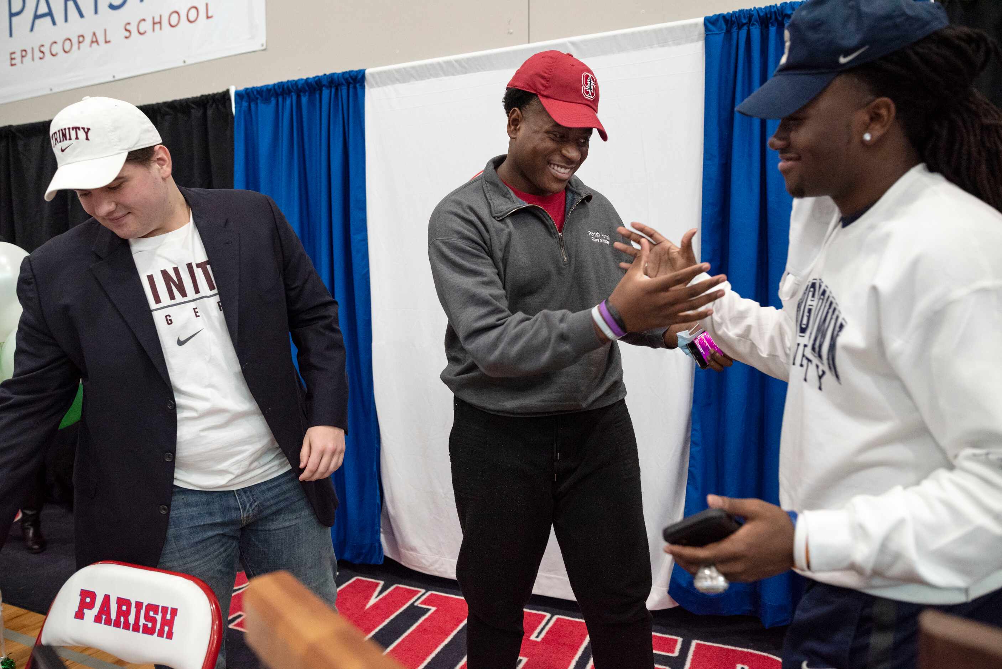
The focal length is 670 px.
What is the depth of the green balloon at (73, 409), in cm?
267.4
